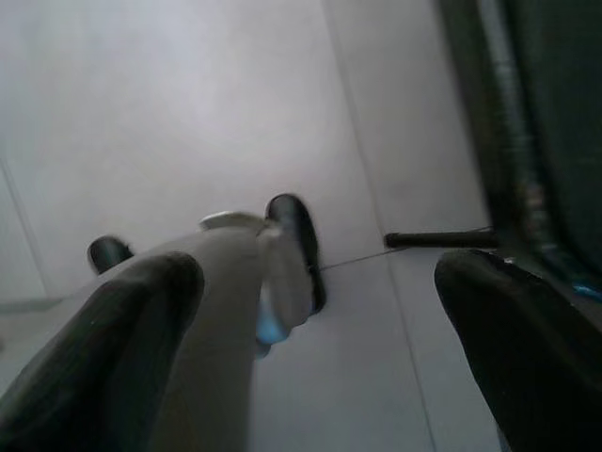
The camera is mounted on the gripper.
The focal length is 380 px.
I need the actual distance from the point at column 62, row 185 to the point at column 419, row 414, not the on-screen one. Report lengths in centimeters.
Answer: Around 70.4 centimeters.
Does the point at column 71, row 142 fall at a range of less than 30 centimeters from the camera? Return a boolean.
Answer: False
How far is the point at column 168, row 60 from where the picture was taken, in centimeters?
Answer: 58.7 centimeters.
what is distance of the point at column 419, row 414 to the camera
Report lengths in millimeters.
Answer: Estimated at 631 millimeters.
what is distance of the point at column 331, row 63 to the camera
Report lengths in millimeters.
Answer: Depth: 569 millimeters.
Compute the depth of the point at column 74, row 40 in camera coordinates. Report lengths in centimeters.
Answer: Approximately 59.1 centimeters.
